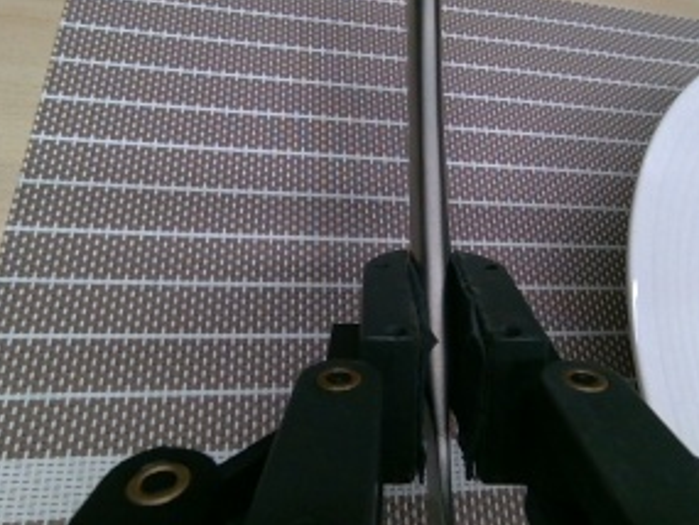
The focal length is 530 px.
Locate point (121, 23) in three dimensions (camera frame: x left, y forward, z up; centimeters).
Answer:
(6.4, 15.6, 6.8)

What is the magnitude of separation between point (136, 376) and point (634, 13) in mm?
209

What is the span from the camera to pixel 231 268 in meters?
0.130

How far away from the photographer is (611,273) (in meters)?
0.143

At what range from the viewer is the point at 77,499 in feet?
0.346

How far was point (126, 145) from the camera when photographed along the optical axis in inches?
5.50

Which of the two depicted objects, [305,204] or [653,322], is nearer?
[653,322]

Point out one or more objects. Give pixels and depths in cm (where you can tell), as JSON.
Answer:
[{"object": "striped placemat", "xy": [172, 163], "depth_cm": 13.9}, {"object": "slim metal knife", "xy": [427, 126]}]

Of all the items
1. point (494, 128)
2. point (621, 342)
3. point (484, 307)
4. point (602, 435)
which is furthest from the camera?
point (494, 128)

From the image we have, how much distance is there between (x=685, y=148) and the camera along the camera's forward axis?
12.2 centimetres

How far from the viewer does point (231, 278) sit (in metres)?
0.128

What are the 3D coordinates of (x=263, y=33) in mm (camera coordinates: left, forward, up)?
(25, 162, 68)

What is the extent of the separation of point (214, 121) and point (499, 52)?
0.313 feet

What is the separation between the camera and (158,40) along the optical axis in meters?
0.156

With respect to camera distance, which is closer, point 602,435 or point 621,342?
point 602,435

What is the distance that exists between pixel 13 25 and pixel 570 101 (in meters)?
0.164

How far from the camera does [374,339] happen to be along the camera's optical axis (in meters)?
0.078

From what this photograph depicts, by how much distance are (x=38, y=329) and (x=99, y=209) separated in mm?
31
